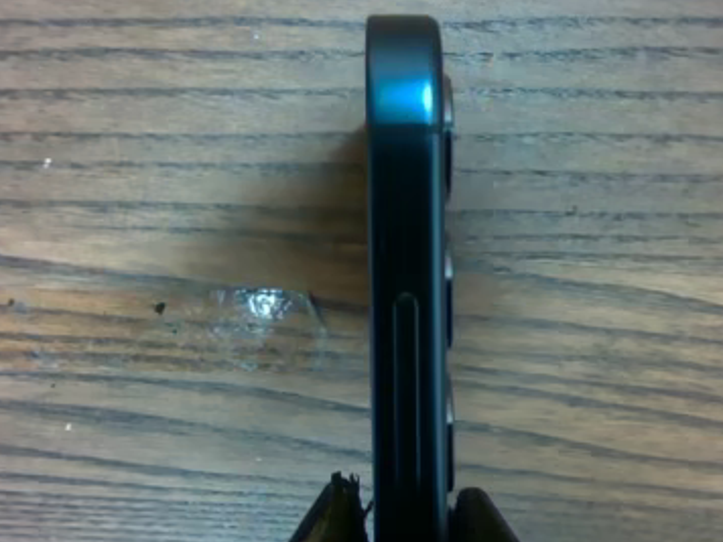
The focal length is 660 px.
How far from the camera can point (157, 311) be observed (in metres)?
0.144

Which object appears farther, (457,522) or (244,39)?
(244,39)

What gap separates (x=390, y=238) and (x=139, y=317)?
0.304ft

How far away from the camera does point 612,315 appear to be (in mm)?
140

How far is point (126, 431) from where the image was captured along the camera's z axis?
14.7 centimetres

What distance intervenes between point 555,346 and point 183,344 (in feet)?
0.263

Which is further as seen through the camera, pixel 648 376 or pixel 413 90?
pixel 648 376

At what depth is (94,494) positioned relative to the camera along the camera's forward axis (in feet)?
0.487

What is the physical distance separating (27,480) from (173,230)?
6.4 centimetres

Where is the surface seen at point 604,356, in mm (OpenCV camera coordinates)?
(54, 19, 141)

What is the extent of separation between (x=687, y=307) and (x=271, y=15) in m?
0.109

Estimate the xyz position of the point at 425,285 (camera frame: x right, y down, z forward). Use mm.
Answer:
(7, 1, 67)

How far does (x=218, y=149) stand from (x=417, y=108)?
0.083 m

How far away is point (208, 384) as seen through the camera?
0.145 metres

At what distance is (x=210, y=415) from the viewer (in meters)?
0.146

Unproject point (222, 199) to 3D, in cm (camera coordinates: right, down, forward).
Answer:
(-2.9, -1.5, 14.1)

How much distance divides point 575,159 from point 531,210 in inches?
0.57

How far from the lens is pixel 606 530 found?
0.145m

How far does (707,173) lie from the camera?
136 millimetres

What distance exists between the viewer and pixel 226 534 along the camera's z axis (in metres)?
0.148

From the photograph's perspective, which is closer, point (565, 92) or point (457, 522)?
point (457, 522)
